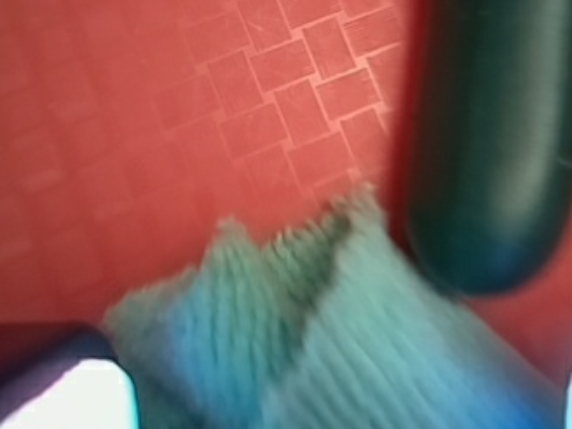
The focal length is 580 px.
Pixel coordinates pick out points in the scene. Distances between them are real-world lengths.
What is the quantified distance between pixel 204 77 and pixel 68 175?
27 mm

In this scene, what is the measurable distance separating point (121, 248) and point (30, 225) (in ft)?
0.048

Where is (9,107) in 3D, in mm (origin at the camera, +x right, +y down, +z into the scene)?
(-45, -17, 93)

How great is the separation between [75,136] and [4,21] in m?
0.023

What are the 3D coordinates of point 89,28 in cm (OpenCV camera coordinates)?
(-3.2, -3.0, 9.4)

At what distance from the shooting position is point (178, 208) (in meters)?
0.093

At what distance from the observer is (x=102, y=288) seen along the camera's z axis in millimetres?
93

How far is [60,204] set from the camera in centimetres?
9.3

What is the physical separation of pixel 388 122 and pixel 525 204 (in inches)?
1.13

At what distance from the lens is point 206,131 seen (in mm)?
94

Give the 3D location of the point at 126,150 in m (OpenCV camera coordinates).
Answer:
(-0.026, -0.010, 0.093)

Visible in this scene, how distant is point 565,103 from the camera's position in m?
0.076

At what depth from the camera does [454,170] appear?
79 millimetres

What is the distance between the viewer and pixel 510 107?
0.076 m

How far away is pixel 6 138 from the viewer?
0.093 meters

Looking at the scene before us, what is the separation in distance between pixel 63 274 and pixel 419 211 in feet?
0.182

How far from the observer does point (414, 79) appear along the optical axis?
9.6 cm
